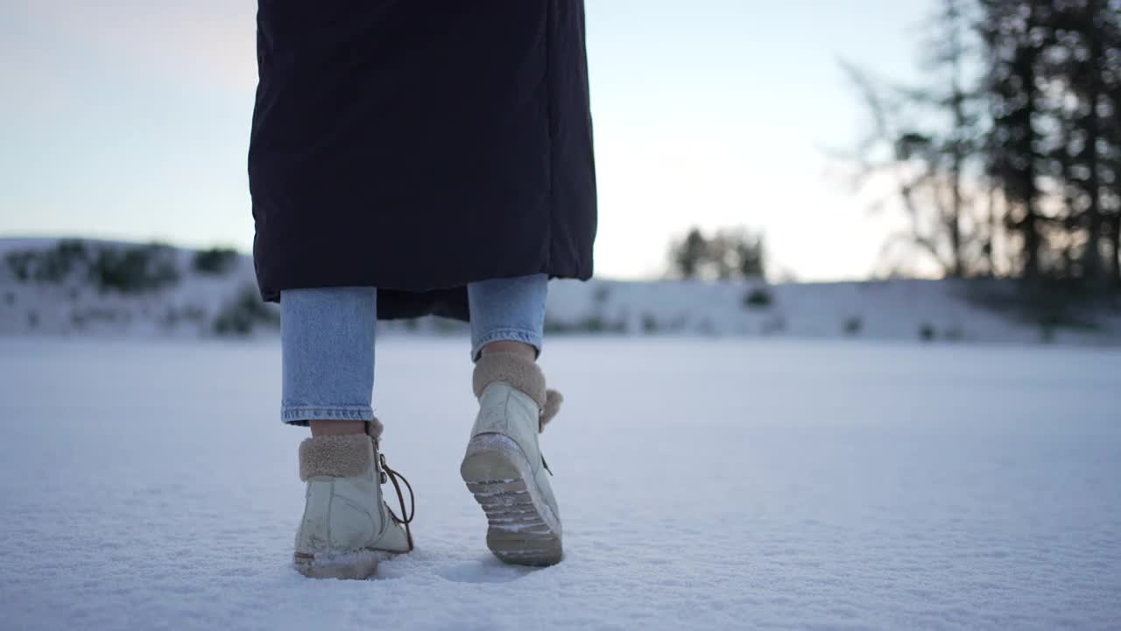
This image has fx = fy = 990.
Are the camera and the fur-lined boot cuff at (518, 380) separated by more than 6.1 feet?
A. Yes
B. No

B

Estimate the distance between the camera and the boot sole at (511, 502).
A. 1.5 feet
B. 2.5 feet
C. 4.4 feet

C

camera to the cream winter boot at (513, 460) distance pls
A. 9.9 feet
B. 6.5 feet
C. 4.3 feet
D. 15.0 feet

C

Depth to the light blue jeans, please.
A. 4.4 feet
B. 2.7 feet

A

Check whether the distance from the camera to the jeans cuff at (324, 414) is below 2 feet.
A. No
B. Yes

A

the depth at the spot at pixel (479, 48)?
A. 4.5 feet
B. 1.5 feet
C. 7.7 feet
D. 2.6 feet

A

